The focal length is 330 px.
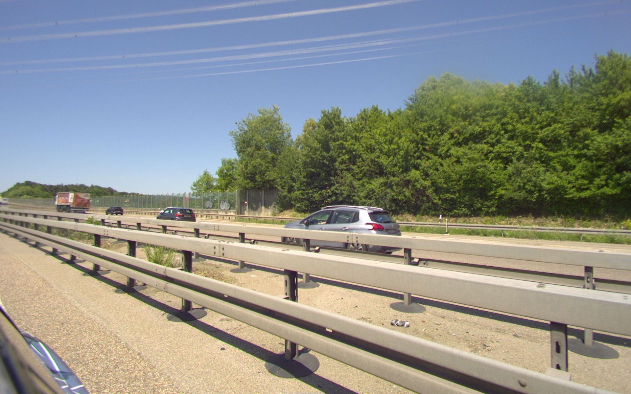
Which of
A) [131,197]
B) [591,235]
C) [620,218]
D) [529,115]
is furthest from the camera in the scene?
[131,197]

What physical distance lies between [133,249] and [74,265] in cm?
293

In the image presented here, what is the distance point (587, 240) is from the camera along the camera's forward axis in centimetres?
1926

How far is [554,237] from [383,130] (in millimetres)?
15983

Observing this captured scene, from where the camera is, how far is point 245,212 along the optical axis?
4144cm

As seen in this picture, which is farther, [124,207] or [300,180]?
[124,207]

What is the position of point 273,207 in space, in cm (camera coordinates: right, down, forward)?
(-457, 139, 4073)

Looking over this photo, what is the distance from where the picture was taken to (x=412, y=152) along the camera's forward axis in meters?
29.2

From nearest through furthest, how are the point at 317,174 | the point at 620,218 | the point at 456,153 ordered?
the point at 620,218 → the point at 456,153 → the point at 317,174

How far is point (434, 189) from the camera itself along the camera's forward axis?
28.1 metres

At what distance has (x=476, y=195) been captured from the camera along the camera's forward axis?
86.6 ft

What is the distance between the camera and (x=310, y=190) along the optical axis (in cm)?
3542

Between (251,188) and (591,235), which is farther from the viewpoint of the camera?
(251,188)

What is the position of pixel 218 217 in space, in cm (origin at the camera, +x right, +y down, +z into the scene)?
(-1140, 260, 4070)

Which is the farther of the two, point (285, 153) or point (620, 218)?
point (285, 153)

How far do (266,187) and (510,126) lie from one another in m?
26.8

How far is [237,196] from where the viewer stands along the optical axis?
40761 millimetres

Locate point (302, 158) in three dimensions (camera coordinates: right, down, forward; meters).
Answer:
(-0.91, -4.23, 38.39)

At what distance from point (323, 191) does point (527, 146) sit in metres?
18.0

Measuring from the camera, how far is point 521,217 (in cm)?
2459

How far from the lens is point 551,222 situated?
23.2 metres

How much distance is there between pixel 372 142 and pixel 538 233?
1829 centimetres

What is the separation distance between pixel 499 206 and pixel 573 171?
16.8 feet
